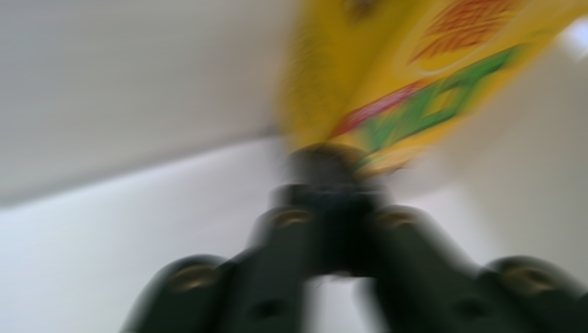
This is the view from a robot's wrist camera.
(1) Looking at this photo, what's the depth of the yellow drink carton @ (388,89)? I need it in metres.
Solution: About 0.084 m.
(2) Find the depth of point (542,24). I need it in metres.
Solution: Around 0.080 m.
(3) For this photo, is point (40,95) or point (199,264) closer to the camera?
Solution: Point (199,264) is nearer.
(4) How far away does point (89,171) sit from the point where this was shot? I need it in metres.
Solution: About 0.129 m from the camera.
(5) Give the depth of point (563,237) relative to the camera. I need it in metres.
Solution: Roughly 0.124 m.
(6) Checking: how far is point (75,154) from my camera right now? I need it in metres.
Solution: That's 0.120 m.
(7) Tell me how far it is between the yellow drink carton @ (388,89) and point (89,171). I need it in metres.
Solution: I'd say 0.125 m.
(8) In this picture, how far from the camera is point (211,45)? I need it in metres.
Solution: I'd say 0.104 m.
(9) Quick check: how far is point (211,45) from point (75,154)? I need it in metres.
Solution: Estimated: 0.072 m.
